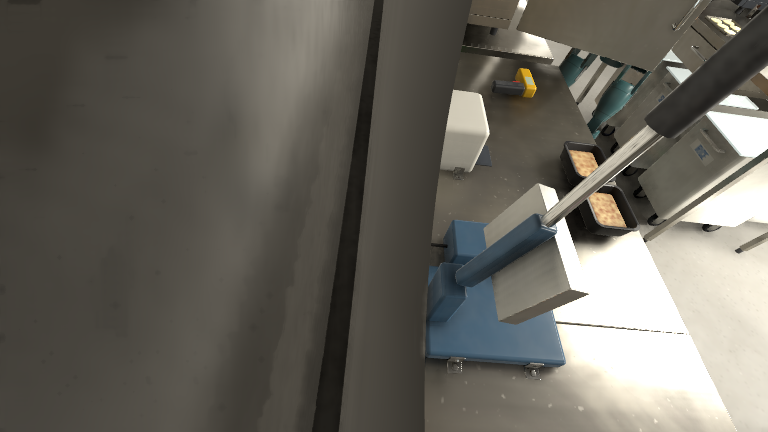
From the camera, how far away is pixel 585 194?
1.070ft

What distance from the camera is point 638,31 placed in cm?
114.7

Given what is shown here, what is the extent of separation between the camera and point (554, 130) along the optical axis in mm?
1008

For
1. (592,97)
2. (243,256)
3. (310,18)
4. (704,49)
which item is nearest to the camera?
(243,256)

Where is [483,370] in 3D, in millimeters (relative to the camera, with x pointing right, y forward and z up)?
(174, 576, -270)

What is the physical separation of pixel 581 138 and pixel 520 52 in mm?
488

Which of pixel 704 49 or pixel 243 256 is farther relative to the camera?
pixel 704 49

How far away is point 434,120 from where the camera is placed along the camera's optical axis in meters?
0.02

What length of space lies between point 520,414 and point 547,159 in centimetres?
66.1

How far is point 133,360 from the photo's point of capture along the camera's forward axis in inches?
5.91

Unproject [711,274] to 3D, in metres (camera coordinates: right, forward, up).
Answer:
(1.884, 1.896, -0.336)

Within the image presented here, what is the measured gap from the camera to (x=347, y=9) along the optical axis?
908 millimetres

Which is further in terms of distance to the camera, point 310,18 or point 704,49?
point 704,49

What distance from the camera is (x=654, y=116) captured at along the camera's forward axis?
25.8cm

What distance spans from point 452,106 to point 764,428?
2022 mm

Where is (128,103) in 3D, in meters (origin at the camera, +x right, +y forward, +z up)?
(-0.101, 0.130, 0.044)

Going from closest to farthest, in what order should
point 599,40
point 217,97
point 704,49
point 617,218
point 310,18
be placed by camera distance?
point 217,97 → point 310,18 → point 617,218 → point 599,40 → point 704,49

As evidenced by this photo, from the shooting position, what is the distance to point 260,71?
10.84 inches

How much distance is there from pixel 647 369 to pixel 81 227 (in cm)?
82.4

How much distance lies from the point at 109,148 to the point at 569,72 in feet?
6.50

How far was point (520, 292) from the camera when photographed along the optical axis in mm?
412

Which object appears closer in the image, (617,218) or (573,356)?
(573,356)

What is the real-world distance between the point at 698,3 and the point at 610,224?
832 millimetres
